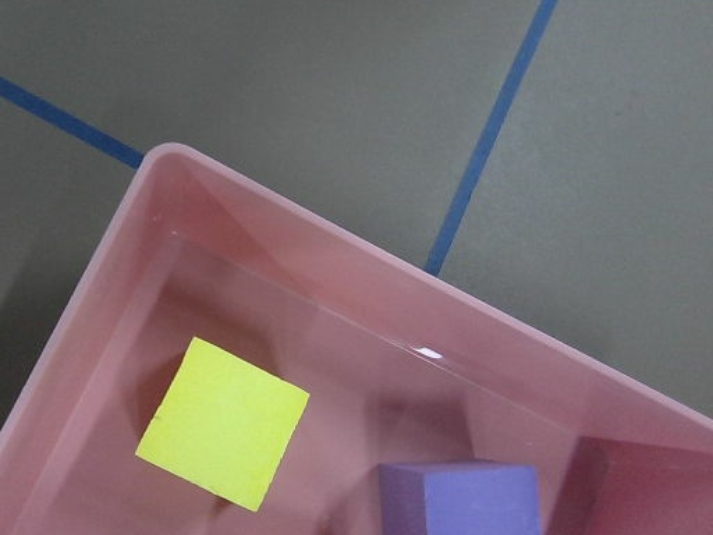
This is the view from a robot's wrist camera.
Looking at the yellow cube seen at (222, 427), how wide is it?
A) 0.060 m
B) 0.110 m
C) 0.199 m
A) 0.060 m
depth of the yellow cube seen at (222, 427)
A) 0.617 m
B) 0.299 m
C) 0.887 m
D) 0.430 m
B) 0.299 m
